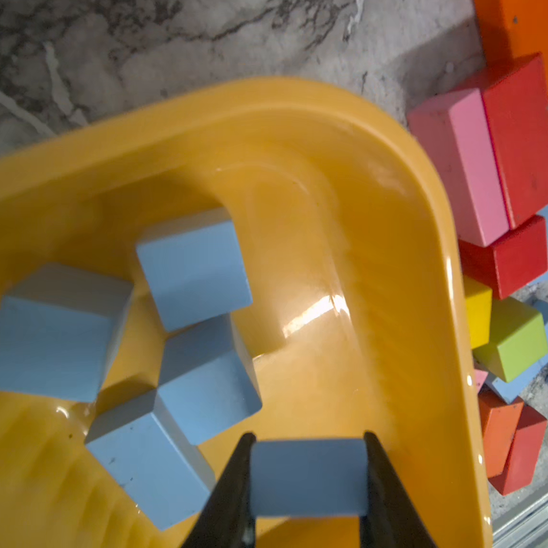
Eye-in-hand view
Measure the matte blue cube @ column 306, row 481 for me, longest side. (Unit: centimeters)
2.6 centimeters.
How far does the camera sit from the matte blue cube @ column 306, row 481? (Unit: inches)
2.9 inches or so.
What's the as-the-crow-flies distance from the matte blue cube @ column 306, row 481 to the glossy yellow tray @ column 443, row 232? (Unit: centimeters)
Roughly 6.6 centimeters.
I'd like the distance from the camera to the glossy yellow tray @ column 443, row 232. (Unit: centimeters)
About 8.5 centimeters.
